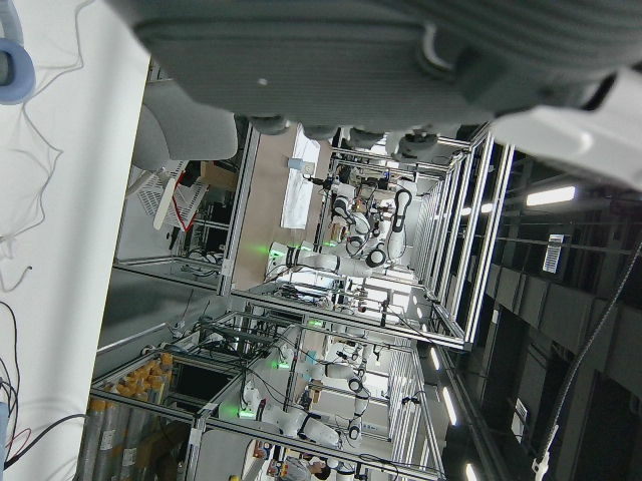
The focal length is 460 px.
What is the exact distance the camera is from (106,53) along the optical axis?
96.4cm

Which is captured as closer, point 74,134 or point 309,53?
point 309,53

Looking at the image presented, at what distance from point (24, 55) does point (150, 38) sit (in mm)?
837

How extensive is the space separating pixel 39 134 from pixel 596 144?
101.9 centimetres

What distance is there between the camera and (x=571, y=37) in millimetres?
80

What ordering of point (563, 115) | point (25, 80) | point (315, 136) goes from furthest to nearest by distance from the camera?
point (25, 80), point (315, 136), point (563, 115)

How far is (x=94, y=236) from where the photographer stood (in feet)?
3.300

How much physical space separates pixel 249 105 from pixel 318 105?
0.019m

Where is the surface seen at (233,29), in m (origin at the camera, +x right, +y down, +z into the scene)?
(-0.019, -0.044, 0.097)

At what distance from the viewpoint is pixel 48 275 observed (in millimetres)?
956

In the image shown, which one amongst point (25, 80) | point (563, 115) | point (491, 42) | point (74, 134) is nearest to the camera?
point (491, 42)

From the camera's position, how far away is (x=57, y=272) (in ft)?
3.169

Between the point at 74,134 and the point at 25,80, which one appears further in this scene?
the point at 74,134

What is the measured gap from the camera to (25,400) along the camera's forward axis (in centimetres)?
95.9

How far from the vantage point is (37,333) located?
3.140 feet

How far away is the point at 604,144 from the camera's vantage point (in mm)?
108

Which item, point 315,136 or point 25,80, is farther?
point 25,80

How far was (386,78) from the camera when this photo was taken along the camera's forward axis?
0.106 m

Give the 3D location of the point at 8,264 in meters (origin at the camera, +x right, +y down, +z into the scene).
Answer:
(-0.614, 0.050, 0.904)

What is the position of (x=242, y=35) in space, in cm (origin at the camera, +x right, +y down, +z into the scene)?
(-1.7, -4.3, 9.8)

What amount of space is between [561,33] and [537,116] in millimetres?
29

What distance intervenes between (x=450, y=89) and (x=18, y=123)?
0.987m
